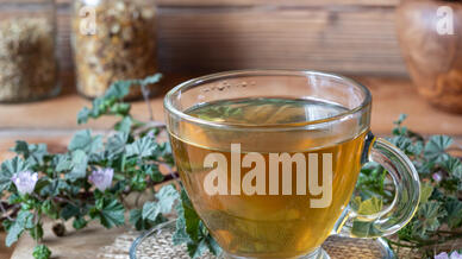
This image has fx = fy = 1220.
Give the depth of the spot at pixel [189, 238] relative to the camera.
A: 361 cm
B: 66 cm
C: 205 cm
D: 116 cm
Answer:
B
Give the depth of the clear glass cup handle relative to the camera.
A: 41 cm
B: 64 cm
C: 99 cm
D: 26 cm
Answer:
B
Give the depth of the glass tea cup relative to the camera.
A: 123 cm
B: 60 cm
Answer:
B
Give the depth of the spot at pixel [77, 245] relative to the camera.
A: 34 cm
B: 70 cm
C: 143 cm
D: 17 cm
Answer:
B
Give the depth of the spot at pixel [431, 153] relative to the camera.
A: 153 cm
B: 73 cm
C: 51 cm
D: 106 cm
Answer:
B
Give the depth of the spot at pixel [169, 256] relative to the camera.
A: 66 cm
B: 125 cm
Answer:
A
